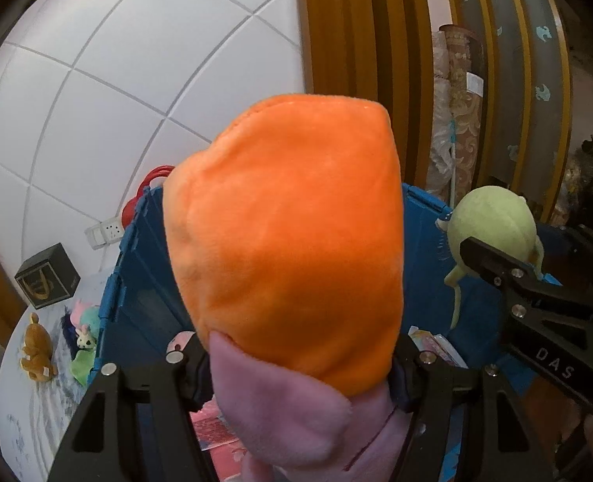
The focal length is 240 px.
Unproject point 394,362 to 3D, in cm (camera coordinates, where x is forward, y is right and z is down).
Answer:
(7.6, 3.6, 4.5)

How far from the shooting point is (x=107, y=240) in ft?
2.143

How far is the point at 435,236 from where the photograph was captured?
0.887 feet

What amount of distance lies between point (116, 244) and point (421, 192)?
89.4 centimetres

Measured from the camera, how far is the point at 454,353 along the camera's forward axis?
9.71 inches

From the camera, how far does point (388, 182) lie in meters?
0.066

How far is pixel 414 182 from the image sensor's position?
84.9 cm

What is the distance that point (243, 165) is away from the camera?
0.216 ft

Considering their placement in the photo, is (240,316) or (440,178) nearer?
(240,316)

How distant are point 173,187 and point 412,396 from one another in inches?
4.04

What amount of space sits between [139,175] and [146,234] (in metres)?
0.435

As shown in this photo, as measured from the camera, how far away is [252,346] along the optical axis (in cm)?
6.3

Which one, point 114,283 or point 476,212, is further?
point 114,283

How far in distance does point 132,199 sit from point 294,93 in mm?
593

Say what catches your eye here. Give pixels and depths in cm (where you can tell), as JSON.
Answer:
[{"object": "black box", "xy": [47, 276]}, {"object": "open blue bin", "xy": [429, 233], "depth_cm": 27.9}, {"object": "white bench", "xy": [29, 398]}, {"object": "small pastel plush", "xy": [82, 320]}, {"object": "brown plush", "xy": [35, 353]}]

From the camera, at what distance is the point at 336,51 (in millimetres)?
533

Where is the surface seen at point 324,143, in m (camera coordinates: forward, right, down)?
(0.064, 0.008, -0.028)

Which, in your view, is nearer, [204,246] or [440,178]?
[204,246]
